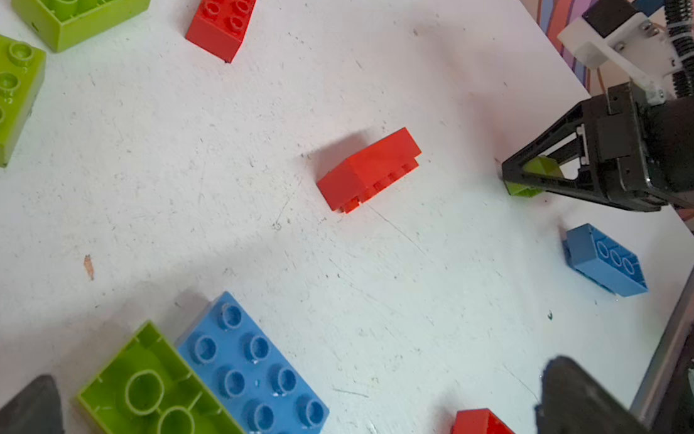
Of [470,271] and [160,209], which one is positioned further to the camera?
[470,271]

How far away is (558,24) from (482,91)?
341mm

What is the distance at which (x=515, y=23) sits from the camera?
58.3 cm

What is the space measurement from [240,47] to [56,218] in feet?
0.511

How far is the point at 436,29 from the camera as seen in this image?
441 millimetres

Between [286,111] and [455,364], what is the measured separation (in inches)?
6.74

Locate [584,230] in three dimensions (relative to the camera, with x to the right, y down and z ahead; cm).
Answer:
(18.8, 0.7, 39.4)

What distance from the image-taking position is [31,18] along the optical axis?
0.552 feet

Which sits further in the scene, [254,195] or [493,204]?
[493,204]

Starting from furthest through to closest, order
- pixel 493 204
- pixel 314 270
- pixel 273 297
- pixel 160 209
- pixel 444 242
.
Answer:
pixel 493 204
pixel 444 242
pixel 314 270
pixel 273 297
pixel 160 209

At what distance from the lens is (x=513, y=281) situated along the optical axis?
34.0cm

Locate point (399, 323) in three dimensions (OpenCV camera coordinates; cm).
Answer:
(2.6, 5.4, 25.6)

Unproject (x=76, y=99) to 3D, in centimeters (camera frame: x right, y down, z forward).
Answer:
(-13.0, -5.3, 17.9)

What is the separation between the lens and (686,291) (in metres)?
0.532

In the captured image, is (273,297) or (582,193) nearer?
(273,297)

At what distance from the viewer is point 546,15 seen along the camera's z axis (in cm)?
68.9

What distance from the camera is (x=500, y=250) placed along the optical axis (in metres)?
0.347

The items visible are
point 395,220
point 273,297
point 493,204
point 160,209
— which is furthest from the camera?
point 493,204

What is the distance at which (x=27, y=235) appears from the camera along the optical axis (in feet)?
0.488

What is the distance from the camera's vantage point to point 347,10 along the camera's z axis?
355mm

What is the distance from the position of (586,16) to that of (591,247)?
16.9 cm

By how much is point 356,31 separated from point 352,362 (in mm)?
247

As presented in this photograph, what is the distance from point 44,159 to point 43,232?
1.27 inches
